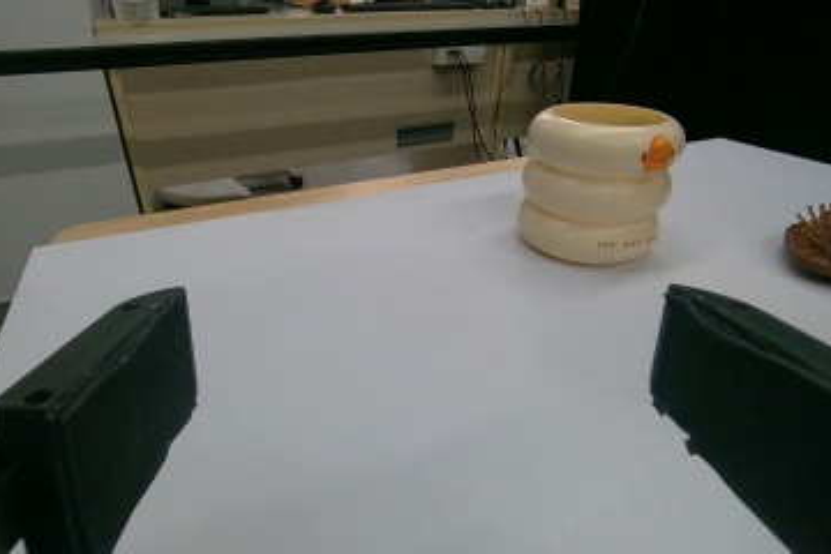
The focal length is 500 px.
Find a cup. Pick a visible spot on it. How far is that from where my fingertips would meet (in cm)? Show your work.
Where the fingertips would meet: at (410, 310), depth ~ 11.4 cm
Cup: at (596, 183), depth ~ 33.4 cm
Forward = object depth - fingertip depth = 33.4 - 11.4 = 22.0 cm
Right of the fingertips ~ 14.3 cm
Down from the fingertips ~ -7.0 cm
Total distance = sqrt(forward**2 + right**2 + down**2) = sqrt(22.0**2 + 14.3**2 + (-7.0)**2) = 27.2 cm
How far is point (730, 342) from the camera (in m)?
0.074
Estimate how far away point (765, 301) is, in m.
0.323
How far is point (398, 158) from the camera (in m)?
1.765
